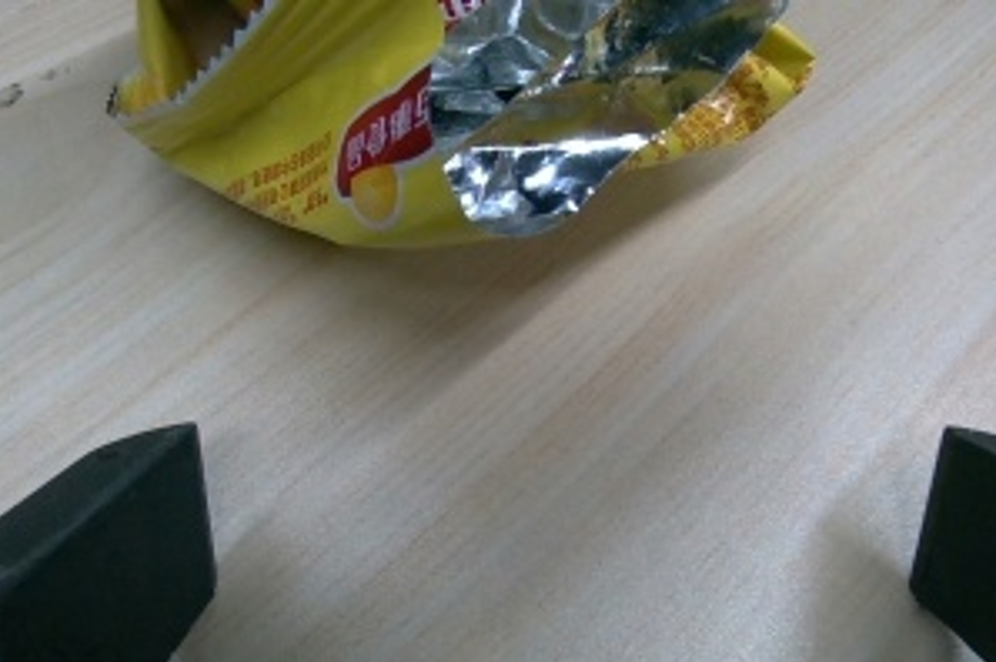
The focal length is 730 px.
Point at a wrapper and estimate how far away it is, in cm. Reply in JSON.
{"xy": [392, 122], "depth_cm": 7.3}
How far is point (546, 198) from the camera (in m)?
0.073
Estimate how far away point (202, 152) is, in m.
0.101
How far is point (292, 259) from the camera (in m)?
0.121
